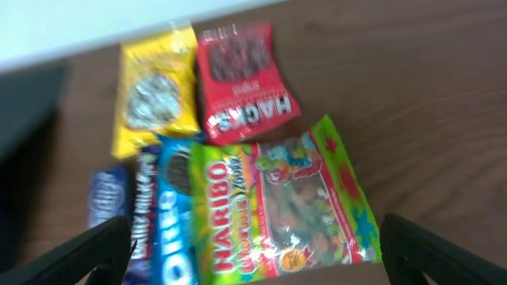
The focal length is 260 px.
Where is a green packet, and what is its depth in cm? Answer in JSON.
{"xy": [286, 222], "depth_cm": 24.1}
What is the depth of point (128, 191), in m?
0.281
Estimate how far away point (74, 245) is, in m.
0.071
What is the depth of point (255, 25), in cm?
38.2
